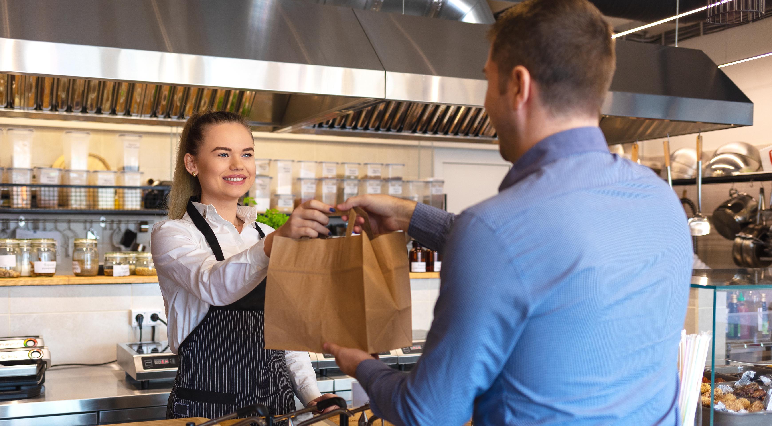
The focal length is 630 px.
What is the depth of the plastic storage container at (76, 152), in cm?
392.2
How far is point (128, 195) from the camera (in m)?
4.113
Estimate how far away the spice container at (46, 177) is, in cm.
394.1
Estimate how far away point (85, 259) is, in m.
3.000
